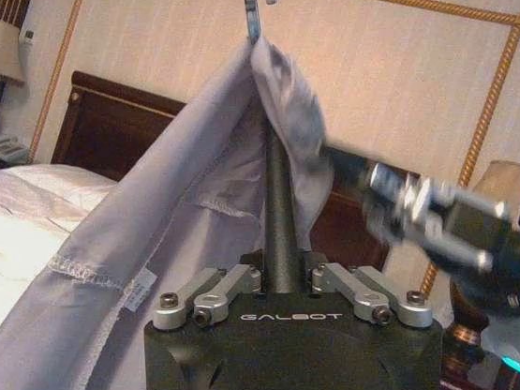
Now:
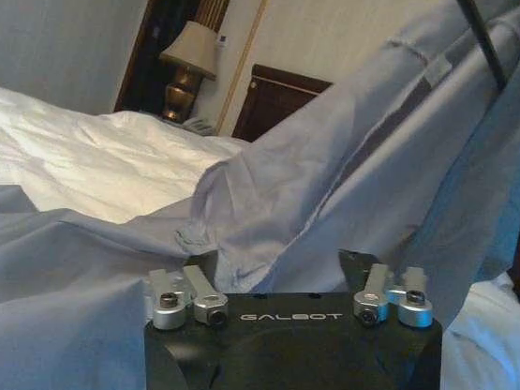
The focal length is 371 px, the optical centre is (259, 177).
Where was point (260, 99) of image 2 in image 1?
[84, 113]
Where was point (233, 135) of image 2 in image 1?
[54, 159]
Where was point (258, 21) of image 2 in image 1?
[74, 17]
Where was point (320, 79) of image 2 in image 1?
[157, 93]
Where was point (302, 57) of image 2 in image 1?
[132, 66]
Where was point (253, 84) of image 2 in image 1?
[74, 96]
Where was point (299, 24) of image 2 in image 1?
[126, 27]
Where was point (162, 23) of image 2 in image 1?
out of view
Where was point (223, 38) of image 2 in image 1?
[30, 34]
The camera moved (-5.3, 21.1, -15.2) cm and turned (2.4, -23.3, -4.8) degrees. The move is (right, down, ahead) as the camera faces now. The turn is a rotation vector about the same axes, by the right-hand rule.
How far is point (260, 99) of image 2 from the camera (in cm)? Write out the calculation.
In image 1: (84, 113)
Lens distortion: small
With the camera's turn undone = (84, 113) rotated by (-2.4, 23.3, 4.8) degrees = (251, 127)
Disparity in y = 127 − 99 = 28 px
Pixels from centre = 127 − 177 = -50 px
Depth = (focal length × move down − pixels from centre × move ahead) ÷ disparity = (371 × 21.1 − (-50) × (-15.2)) ÷ 28 = (7828.1 − 760) ÷ 28 = 7068.1 ÷ 28 = 252.4 cm
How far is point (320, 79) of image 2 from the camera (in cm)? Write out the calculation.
In image 1: (157, 93)
Lens distortion: small
With the camera's turn undone = (157, 93) rotated by (-2.4, 23.3, 4.8) degrees = (317, 109)
Disparity in y = 109 − 79 = 30 px
Pixels from centre = 109 − 177 = -68 px
Depth = (focal length × move down − pixels from centre × move ahead) ÷ disparity = (371 × 21.1 − (-68) × (-15.2)) ÷ 30 = (7828.1 − 1033.6) ÷ 30 = 6794.5 ÷ 30 = 226.5 cm
